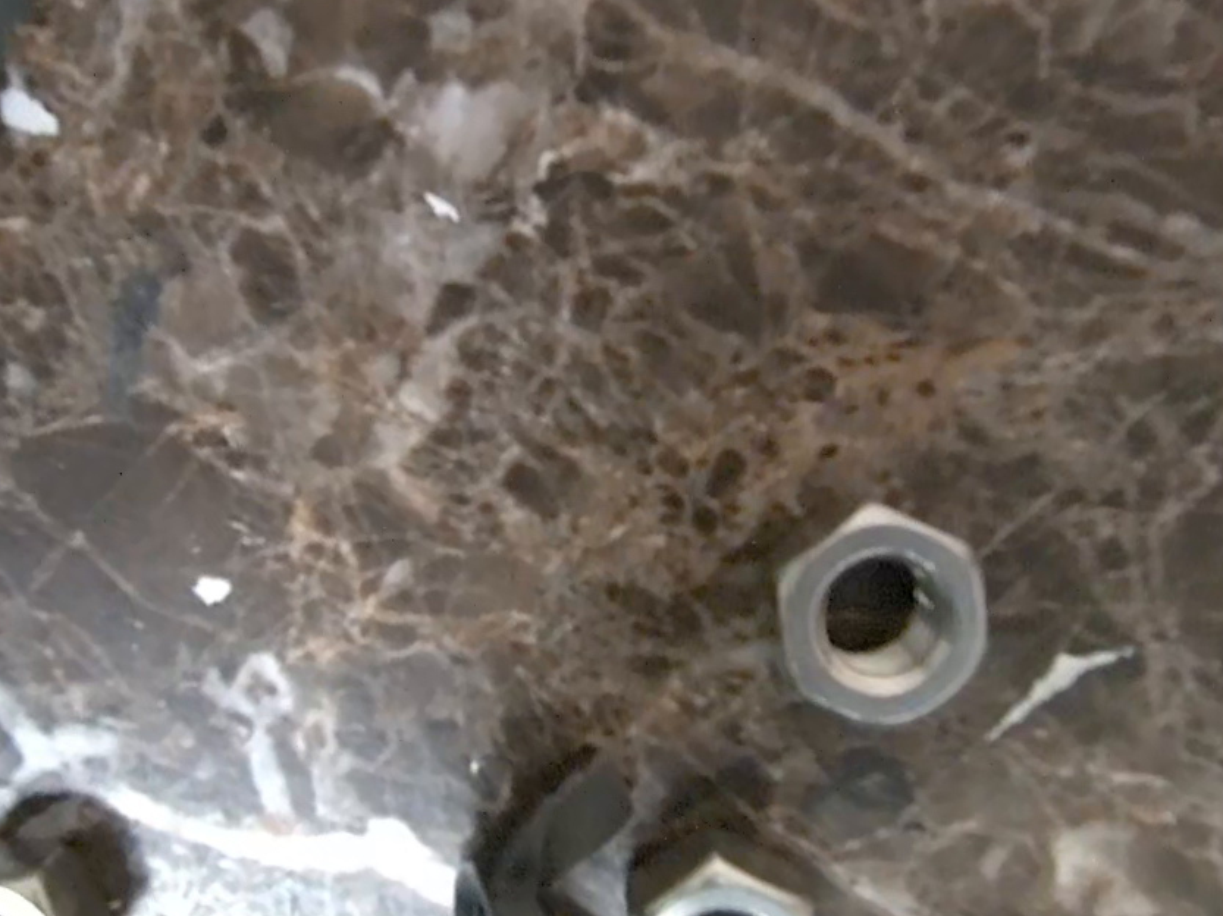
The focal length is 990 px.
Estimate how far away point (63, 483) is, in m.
0.12
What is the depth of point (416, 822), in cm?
12.5
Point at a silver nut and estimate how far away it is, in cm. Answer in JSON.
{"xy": [884, 590], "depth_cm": 11.5}
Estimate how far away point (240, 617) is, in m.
0.12
